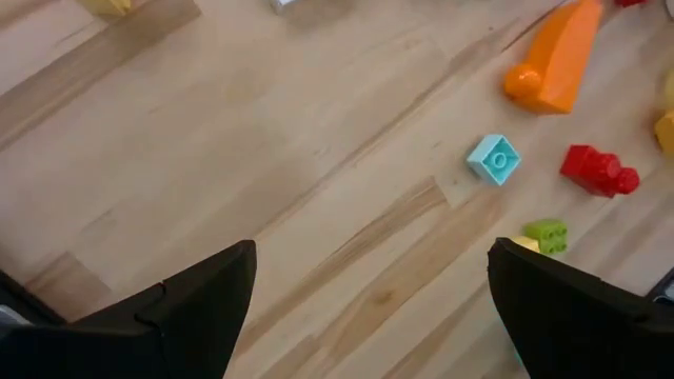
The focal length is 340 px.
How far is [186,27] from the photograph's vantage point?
22.7cm

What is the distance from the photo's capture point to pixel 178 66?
0.229 metres

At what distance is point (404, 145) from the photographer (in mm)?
288

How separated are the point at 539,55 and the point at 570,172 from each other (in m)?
0.121

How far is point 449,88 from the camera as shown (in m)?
0.292

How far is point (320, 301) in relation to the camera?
0.288 m

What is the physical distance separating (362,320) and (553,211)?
0.746 feet

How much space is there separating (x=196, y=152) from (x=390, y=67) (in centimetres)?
16.2

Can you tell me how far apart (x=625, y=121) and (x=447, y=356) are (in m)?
0.312

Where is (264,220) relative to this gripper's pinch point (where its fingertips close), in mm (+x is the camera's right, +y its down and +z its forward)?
(-68, 2, 154)

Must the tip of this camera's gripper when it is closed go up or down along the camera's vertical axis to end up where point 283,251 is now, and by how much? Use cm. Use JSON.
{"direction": "down", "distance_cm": 2.7}

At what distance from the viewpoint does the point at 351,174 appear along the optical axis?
27.8cm

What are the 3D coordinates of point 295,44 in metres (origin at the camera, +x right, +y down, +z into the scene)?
(-0.033, -0.108, 0.249)

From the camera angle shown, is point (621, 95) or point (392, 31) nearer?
point (392, 31)

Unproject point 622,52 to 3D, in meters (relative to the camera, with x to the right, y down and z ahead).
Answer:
(0.289, -0.144, 0.345)

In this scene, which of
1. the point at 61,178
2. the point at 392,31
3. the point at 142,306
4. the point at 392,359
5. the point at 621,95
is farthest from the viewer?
the point at 621,95

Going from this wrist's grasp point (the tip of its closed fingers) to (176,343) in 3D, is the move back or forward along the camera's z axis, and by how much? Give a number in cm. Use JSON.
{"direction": "back", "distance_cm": 4.4}

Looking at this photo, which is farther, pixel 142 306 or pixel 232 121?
pixel 232 121

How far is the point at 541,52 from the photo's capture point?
0.293 meters

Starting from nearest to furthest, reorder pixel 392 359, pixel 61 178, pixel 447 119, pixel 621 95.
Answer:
pixel 61 178, pixel 447 119, pixel 392 359, pixel 621 95

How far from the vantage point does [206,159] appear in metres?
0.244

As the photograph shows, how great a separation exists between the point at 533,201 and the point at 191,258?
320mm

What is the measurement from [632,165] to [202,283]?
469 mm

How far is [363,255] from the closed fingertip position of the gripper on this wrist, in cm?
18.7

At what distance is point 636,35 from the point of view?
346 mm

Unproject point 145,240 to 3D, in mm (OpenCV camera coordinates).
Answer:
(-138, 34, 241)

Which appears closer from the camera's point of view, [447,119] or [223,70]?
[223,70]
